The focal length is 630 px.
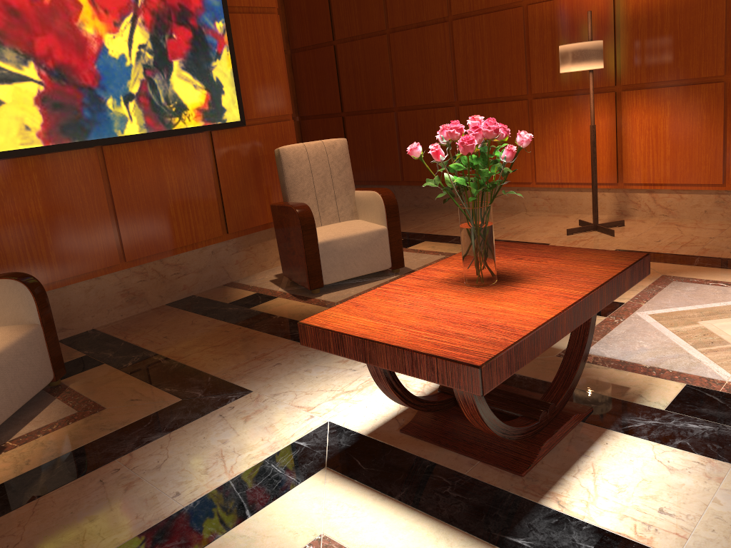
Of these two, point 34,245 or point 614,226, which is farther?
point 614,226

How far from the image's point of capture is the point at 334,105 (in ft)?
24.3

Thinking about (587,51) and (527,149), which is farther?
(527,149)

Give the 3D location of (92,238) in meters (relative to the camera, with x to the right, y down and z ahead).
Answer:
(-1.70, -0.06, 3.95)

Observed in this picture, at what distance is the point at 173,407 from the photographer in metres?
2.80

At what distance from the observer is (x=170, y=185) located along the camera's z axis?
14.1ft

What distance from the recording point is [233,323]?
12.5 feet

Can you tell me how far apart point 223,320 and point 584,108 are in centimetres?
350

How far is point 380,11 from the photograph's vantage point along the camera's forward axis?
659 centimetres

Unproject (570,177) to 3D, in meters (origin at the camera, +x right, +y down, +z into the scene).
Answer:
(1.82, -0.63, 5.60)

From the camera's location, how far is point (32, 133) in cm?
359

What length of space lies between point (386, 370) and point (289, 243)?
91.4 inches

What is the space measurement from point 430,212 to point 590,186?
165cm

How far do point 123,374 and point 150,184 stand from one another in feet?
4.78

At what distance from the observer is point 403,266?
447 cm

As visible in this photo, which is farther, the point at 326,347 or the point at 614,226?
the point at 614,226

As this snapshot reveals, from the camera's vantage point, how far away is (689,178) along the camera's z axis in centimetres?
493

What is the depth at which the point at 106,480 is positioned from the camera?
2.28m

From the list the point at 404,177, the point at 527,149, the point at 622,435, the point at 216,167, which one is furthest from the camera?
the point at 404,177

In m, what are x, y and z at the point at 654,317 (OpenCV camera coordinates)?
(1.45, 0.34, 3.18)

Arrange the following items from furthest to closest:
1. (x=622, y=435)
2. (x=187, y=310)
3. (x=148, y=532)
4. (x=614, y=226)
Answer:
(x=614, y=226) > (x=187, y=310) > (x=622, y=435) > (x=148, y=532)

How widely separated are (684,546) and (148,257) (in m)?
3.53

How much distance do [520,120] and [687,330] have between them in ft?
10.6
